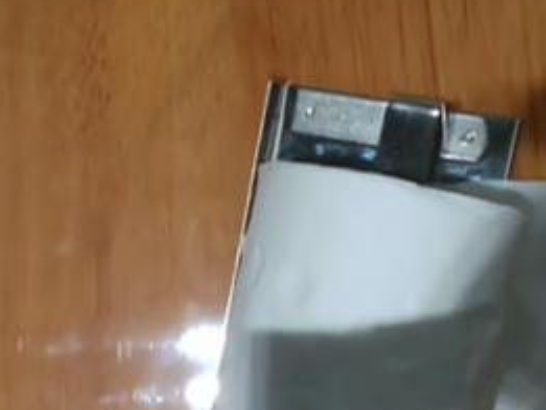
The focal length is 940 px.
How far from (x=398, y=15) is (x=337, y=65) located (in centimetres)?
3.2

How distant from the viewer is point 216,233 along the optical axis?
0.396 meters

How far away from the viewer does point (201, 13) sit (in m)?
0.402

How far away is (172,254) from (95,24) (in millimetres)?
103

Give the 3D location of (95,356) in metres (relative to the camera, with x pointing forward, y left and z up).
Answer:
(0.396, 0.075, -0.064)

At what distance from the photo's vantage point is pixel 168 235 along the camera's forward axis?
0.397 meters

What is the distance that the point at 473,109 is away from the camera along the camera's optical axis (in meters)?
0.390

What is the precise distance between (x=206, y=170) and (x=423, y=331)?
14.9 cm

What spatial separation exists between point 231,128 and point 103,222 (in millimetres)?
67

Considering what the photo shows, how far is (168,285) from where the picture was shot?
396 mm

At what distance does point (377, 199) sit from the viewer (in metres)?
0.280

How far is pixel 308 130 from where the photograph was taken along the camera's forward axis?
0.388 meters

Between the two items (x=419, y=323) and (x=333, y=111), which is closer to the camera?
(x=419, y=323)

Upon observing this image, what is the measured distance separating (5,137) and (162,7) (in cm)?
8.7

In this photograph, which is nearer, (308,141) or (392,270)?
(392,270)

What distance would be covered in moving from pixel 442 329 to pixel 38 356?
0.632 ft

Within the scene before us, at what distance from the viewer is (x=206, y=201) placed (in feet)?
1.302

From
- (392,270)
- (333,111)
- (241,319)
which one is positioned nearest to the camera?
(392,270)

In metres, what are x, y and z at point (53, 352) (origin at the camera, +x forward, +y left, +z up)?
(0.398, 0.093, -0.063)

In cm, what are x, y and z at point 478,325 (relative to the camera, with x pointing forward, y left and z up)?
(28.6, -6.2, -3.7)

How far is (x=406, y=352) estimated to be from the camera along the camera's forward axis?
278 mm

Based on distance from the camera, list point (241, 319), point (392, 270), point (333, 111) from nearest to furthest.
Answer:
point (392, 270) → point (241, 319) → point (333, 111)

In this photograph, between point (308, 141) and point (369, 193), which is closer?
point (369, 193)
